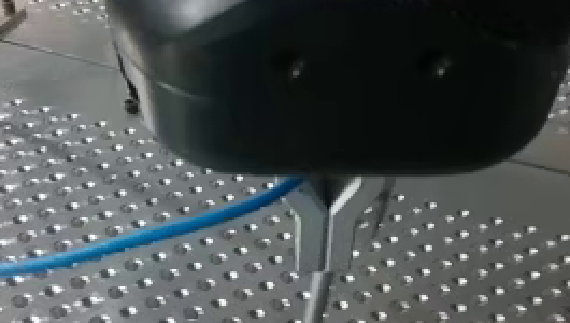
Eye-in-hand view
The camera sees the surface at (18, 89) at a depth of 46cm.
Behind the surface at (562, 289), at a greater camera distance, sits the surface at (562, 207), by 6cm.
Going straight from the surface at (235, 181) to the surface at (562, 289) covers 20cm.
